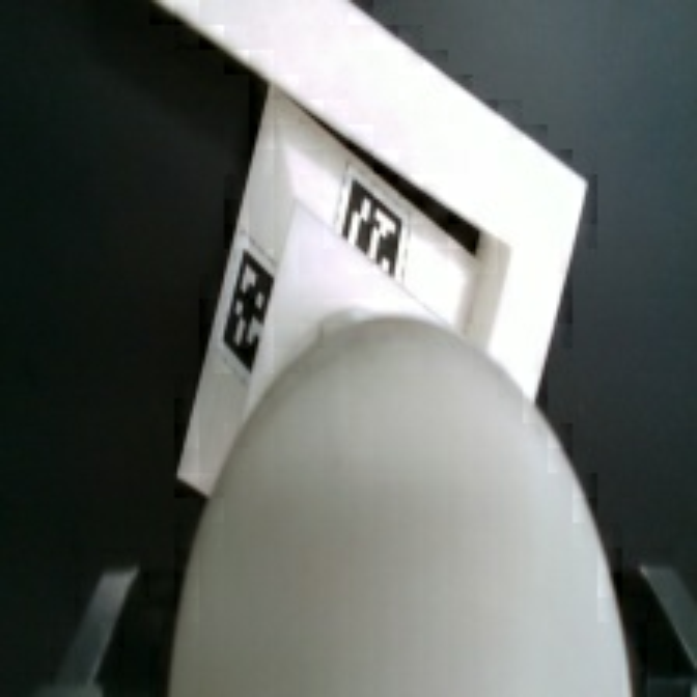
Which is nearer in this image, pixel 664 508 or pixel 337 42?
pixel 337 42

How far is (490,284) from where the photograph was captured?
0.172m

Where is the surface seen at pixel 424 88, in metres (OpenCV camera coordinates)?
(0.022, -0.045, 0.154)

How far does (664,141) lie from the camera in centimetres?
19.6

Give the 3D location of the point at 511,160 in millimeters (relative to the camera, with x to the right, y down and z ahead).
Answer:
(52, -33, 160)

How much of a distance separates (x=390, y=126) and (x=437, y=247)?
0.034 meters

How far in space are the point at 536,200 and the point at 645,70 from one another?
0.224 ft

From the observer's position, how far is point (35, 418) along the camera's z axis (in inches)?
7.20

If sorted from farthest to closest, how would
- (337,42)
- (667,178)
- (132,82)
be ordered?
(667,178)
(132,82)
(337,42)

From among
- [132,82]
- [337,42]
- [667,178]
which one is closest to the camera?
[337,42]

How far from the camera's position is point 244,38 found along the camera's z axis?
145mm

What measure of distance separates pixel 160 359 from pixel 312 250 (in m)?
0.088

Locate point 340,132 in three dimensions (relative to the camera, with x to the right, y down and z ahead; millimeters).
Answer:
(-4, -37, 154)

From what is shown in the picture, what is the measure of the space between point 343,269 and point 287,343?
1.8 cm

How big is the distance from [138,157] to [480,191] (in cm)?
11.9

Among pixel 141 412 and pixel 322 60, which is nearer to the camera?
pixel 322 60

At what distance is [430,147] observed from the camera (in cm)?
15.7

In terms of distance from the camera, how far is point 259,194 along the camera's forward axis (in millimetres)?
170

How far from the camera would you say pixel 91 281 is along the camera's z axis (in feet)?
0.586

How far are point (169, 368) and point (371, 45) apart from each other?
100 mm

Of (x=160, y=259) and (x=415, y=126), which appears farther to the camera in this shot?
(x=160, y=259)

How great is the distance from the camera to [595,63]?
189 mm

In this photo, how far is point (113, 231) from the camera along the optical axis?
0.177 m
